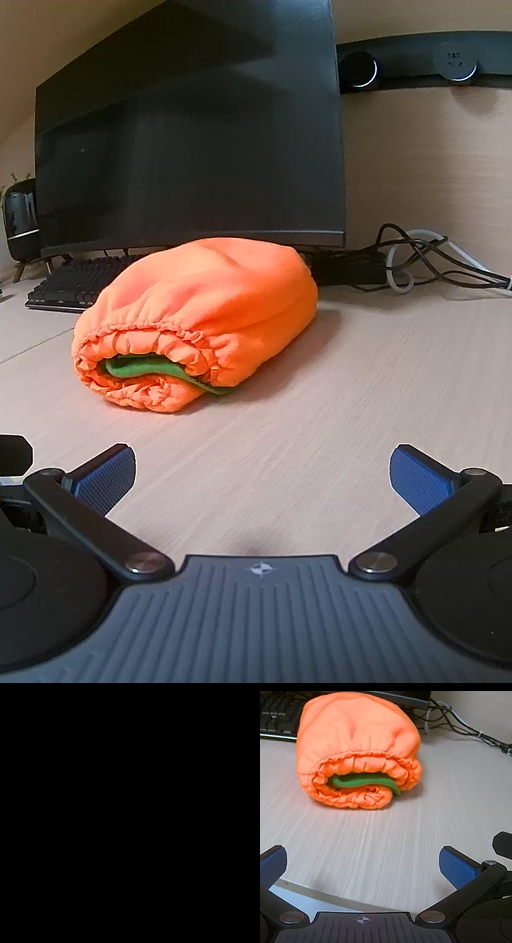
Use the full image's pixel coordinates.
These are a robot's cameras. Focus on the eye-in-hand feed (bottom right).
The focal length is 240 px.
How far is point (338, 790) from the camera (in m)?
0.280
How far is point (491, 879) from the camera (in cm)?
7.9
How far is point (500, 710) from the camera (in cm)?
57.8
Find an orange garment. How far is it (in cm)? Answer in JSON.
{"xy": [358, 738], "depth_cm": 26.6}
